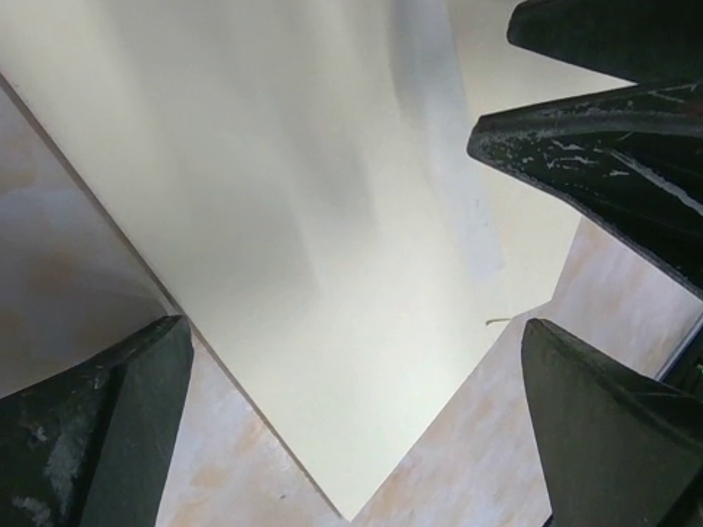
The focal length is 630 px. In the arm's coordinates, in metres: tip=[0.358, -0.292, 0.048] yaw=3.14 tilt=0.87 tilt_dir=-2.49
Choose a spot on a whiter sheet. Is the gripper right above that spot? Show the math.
Whiter sheet: pixel (201, 44)
Where the gripper would land: (271, 294)
Error right in the image ≈ -0.017 m
Error up in the image ≈ 0.065 m
Image right, in the arm's axes = (cos(yaw), sin(yaw)) = (cos(3.14), sin(3.14)) = (-1.000, 0.002)
Image up, in the arm's axes = (-sin(yaw), cos(yaw)) = (-0.002, -1.000)
Move = error right · image right + error up · image up = -0.017 · (-1.000, 0.002) + 0.065 · (-0.002, -1.000) = (0.017, -0.065) m
Goal = tip + move = (0.358, -0.292) + (0.017, -0.065) = (0.375, -0.357) m
Length of the move = √(0.017² + (-0.065)²) = 0.067 m
Lined up (within 0.02 m)? 0.067 ≥ 0.02, so no
